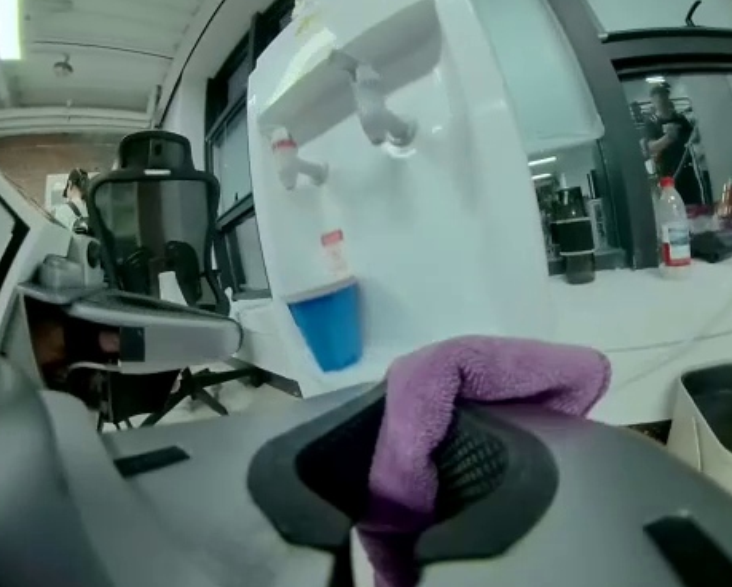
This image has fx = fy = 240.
**I want to know how far the blue cup at <326, 323> is from the camera. [metres]**
0.21 metres

**Distance of the blue cup at <326, 323> relative to the cloth at <453, 393> in metres?**
0.15 metres

**Depth estimate for the cloth at <453, 393>, please. [metres]**
0.07 metres

**How far back from pixel <461, 326> is pixel <587, 185> along the optical axis in metres?**
0.29 metres

**Which is closest to the camera between pixel <635, 212> and pixel <464, 382>?**
pixel <464, 382>

**camera to pixel <251, 319> distance pls
[metres]**
1.16 metres

**Kindly provide the distance between pixel <251, 319> and pixel <587, 185>. [metres]**
1.45 metres

